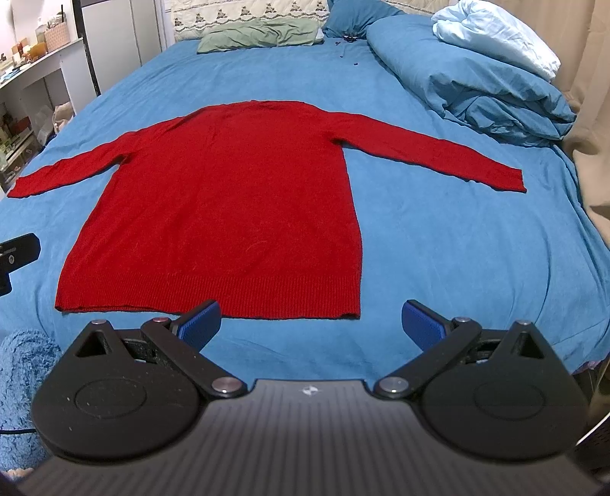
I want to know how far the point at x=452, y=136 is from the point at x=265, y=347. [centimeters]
61.4 centimeters
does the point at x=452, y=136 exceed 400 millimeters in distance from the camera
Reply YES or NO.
YES
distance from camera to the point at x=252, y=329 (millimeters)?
299 millimeters
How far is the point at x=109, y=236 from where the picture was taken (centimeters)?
36.8 centimeters
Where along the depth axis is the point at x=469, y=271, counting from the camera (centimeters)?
35.6 centimeters
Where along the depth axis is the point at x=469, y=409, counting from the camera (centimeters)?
4.5 centimeters
